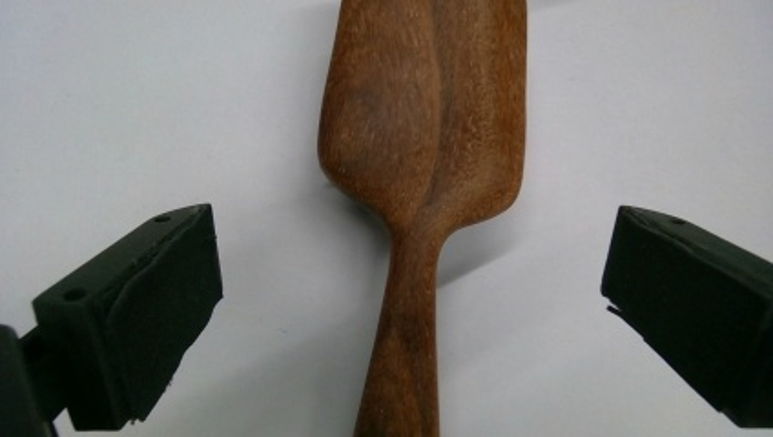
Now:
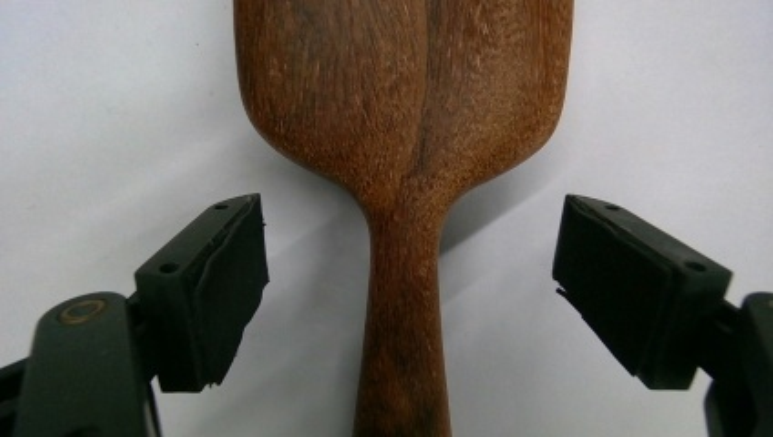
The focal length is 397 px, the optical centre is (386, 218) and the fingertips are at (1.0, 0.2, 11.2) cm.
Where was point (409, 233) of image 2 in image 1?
[420, 245]
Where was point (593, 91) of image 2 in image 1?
[540, 194]
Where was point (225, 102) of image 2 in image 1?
[291, 164]
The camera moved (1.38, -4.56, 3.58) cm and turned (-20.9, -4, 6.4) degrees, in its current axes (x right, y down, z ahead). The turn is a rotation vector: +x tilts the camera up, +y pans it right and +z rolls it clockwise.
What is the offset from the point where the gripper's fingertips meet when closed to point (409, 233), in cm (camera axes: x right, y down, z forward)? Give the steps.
Same point in image 1: (420, 245)
Lens distortion: small
Without the rotation = (420, 245) rotated by (20.9, 4, -6.4) degrees = (445, 90)
Parallax in y = 90 - 233 = -143 px
Pixels from centre = 90 - 218 = -128 px
Depth = (focal length * move down - pixels from centre * move ahead) / parallax = (397 * (-4.56) - (-128) * 3.58) / (-143) = (-1810.32 - (-458.24)) / (-143) = -1352.08 / (-143) = 9.5 cm
Right of the camera = (x - centre x) * depth / focal length = (409 - 386) * 9.5 / 397 = 0.6 cm
Down from the camera = (y - centre y) * depth / focal length = (233 - 218) * 9.5 / 397 = 0.4 cm
From the fingertips = (right, down, depth) - fingertips = (0.6, 0.4, 9.5) - (1.0, 0.2, 11.2) = (-0.4, 0.2, -1.7) cm
If I closed now, would that point be between the fingertips? yes
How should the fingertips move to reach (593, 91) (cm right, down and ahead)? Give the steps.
Same point in image 1: (540, 194)
Lens distortion: small
Without the rotation = (540, 194) rotated by (20.9, 4, -6.4) degrees = (579, 13)
Parallax in y = 13 - 91 = -78 px
Pixels from centre = 13 - 218 = -205 px
Depth = (focal length * move down - pixels from centre * move ahead) / parallax = (397 * (-4.56) - (-205) * 3.58) / (-78) = (-1810.32 - (-733.9)) / (-78) = -1076.42 / (-78) = 13.8 cm
Right of the camera = (x - centre x) * depth / focal length = (593 - 386) * 13.8 / 397 = 7.2 cm
Down from the camera = (y - centre y) * depth / focal length = (91 - 218) * 13.8 / 397 = -4.4 cm
From the fingertips = (right, down, depth) - fingertips = (7.2, -4.4, 13.8) - (1.0, 0.2, 11.2) = (6.2, -4.6, 2.6) cm
If I closed now, would that point be between the fingertips? no
